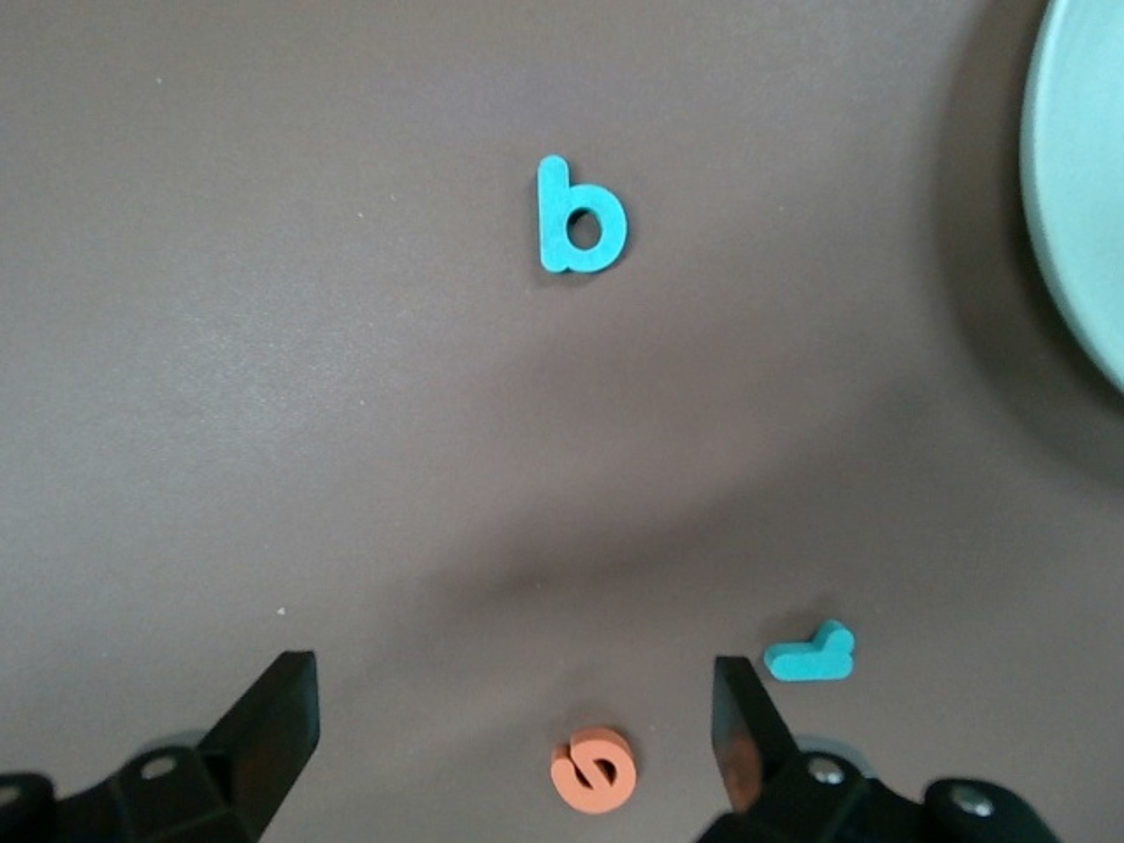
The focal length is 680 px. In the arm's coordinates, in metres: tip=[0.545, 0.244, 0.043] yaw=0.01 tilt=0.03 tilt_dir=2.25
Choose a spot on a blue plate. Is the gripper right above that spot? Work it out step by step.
Blue plate: at (1075, 92)
Spot straight below the gripper: (533, 599)
Error right in the image ≈ 0.154 m
Error up in the image ≈ 0.147 m
Image right, in the arm's axes = (cos(yaw), sin(yaw)) = (cos(0.01), sin(0.01)) = (1.000, 0.010)
Image up, in the arm's axes = (-sin(yaw), cos(yaw)) = (-0.010, 1.000)
Move = error right × image right + error up × image up = 0.154 × (1.000, 0.010) + 0.147 × (-0.010, 1.000) = (0.153, 0.149) m
Goal = tip + move = (0.545, 0.244) + (0.153, 0.149) = (0.698, 0.393) m
Length of the move = √(0.153² + 0.149²) = 0.214 m
Lined up (within 0.02 m)? 0.214 ≥ 0.02, so no
